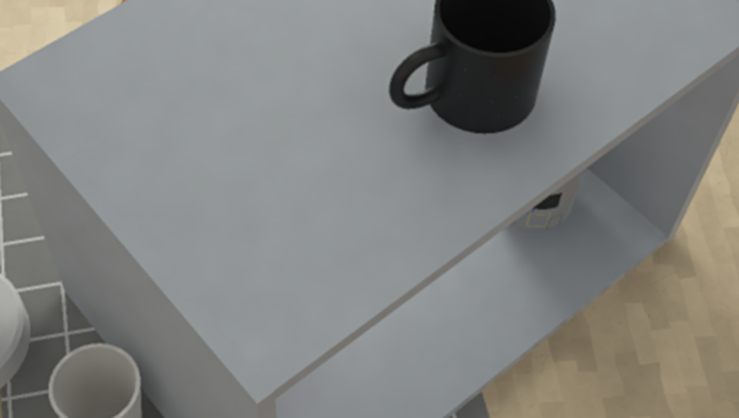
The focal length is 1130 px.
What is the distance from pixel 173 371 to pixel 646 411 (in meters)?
0.41

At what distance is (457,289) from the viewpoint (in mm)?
1016

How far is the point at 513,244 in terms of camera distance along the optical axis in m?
1.04

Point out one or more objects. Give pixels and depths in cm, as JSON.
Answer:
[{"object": "cup", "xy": [99, 397], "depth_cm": 93.8}, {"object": "mug", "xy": [473, 75], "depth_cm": 70.8}]

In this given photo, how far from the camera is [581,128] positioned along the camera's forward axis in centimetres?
76.0

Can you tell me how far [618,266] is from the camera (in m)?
1.03

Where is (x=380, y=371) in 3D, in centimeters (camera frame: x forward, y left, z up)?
(96.9, -0.9, -13.8)

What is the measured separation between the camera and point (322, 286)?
0.69 m

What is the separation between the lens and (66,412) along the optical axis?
890 millimetres

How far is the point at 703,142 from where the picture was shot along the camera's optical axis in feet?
3.10

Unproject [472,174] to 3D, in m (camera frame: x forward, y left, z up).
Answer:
(0.737, -0.066, 0.022)

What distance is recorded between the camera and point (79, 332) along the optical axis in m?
0.99
